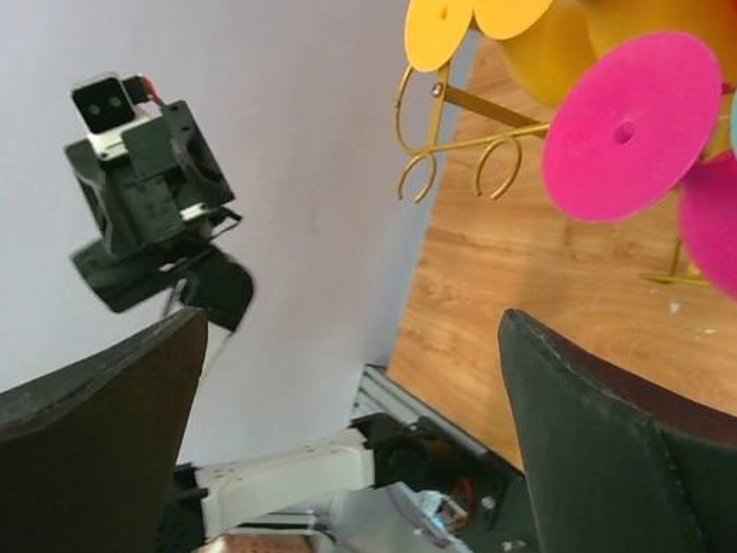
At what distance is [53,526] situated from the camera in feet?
0.27

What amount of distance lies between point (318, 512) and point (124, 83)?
0.83 m

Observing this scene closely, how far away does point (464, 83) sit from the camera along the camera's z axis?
0.98 meters

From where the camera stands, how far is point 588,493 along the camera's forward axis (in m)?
0.09

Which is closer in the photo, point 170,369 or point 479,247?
point 170,369

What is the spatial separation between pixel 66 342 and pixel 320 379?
40.9cm

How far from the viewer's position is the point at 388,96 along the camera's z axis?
0.96 meters

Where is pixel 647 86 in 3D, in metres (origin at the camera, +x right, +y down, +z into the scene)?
(0.104, -0.071, 0.200)

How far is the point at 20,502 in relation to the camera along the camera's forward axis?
2.94 inches

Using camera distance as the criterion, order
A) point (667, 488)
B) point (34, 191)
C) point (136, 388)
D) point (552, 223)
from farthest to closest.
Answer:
point (34, 191) > point (552, 223) > point (136, 388) > point (667, 488)

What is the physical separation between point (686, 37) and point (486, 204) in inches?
24.93

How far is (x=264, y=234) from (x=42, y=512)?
0.84 meters

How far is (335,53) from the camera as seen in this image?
903 mm

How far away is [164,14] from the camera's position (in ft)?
2.58

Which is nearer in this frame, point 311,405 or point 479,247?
point 479,247

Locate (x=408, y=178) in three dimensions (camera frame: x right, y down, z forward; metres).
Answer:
(0.073, -0.179, 1.005)

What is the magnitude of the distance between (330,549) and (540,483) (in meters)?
1.00

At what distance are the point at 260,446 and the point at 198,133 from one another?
0.67 metres

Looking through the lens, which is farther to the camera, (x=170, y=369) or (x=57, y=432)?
(x=170, y=369)

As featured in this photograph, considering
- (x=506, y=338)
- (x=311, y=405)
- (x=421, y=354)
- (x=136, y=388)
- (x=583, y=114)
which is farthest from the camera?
(x=311, y=405)

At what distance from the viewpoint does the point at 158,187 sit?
433mm

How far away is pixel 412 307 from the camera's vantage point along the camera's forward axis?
0.94 meters

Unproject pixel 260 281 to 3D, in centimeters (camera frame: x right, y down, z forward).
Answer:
(-17.8, 0.7, 91.9)
